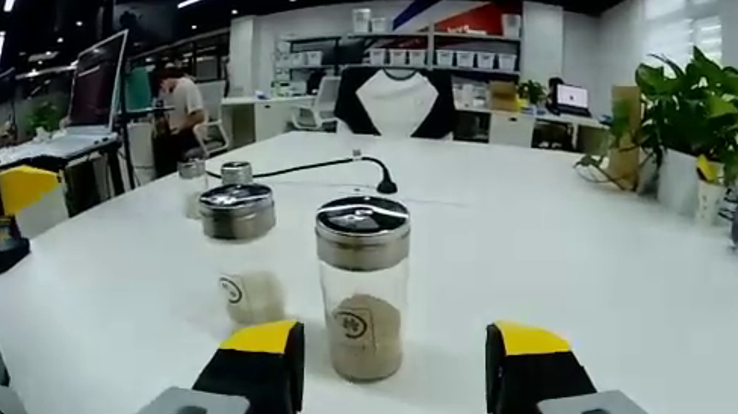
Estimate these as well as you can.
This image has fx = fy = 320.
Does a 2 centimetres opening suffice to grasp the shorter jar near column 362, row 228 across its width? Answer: No.
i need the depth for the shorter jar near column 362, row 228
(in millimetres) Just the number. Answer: 161
